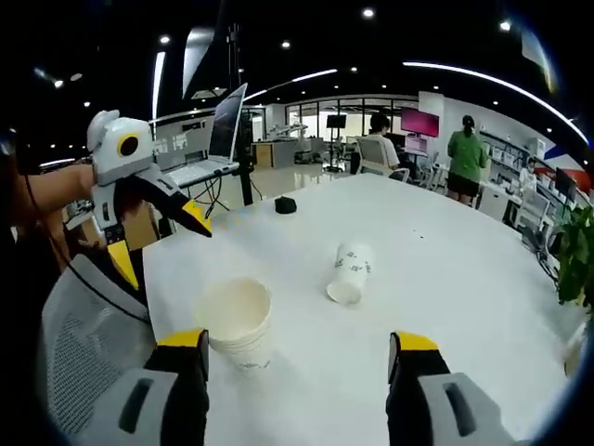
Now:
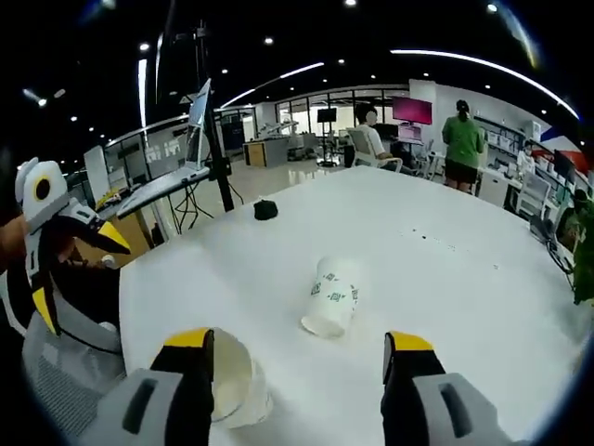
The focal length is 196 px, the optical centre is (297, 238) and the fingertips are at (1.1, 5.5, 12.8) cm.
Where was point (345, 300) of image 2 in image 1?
[362, 271]
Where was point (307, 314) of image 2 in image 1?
[333, 281]
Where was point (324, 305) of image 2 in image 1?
[346, 274]
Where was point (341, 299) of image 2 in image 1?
[359, 270]
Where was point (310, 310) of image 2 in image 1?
[335, 278]
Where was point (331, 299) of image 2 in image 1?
[352, 270]
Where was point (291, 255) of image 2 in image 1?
[312, 243]
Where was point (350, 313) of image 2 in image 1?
[364, 284]
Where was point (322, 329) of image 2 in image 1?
[343, 296]
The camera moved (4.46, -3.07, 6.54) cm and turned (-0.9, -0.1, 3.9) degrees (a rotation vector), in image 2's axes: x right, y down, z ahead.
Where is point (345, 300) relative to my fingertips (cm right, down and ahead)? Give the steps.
In image 1: (362, 271)
Lens distortion: small
With the camera's turn undone = (362, 271) rotated by (0.9, 0.1, -3.9) degrees = (364, 263)
Shift in y = 263 − 300 = -37 px
Pixels from centre = 263 − 238 = 25 px
Depth = (focal length × move down − pixels from centre × move ahead) / shift = (196 × (-3.07) − 25 × 6.54) / (-37) = (-601.72 − 163.5) / (-37) = -765.22 / (-37) = 20.7 cm
Right of the camera ≈ 5.3 cm
Down from the camera ≈ 6.9 cm
From the fingertips = (right, down, depth) − fingertips = (5.3, 6.9, 20.7) − (1.1, 5.5, 12.8) = (4.2, 1.4, 7.9) cm
Between the fingers? no
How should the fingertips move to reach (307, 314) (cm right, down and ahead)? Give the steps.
In image 1: (333, 281)
Lens distortion: small
With the camera's turn undone = (333, 281) rotated by (0.9, 0.1, -3.9) degrees = (336, 275)
Shift in y = 275 − 314 = -39 px
Pixels from centre = 275 − 238 = 37 px
Depth = (focal length × move down − pixels from centre × move ahead) / shift = (196 × (-3.07) − 37 × 6.54) / (-39) = (-601.72 − 241.98) / (-39) = -843.7 / (-39) = 21.6 cm
Right of the camera ≈ 1.2 cm
Down from the camera ≈ 8.8 cm
From the fingertips = (right, down, depth) − fingertips = (1.2, 8.8, 21.6) − (1.1, 5.5, 12.8) = (0.1, 3.3, 8.8) cm
Between the fingers? no
